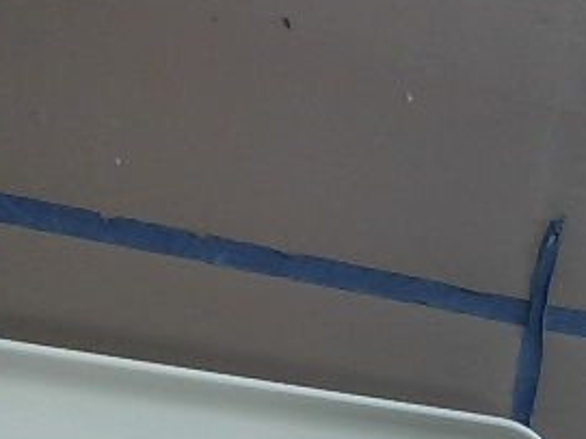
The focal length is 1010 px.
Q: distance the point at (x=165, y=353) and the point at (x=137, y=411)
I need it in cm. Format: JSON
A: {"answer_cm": 2.2}
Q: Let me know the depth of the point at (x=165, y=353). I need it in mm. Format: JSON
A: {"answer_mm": 345}
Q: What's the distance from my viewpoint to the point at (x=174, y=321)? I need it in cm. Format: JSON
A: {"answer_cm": 34.7}
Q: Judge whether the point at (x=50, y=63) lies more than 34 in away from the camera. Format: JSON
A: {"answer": false}
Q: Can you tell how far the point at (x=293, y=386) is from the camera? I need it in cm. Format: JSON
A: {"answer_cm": 34.4}
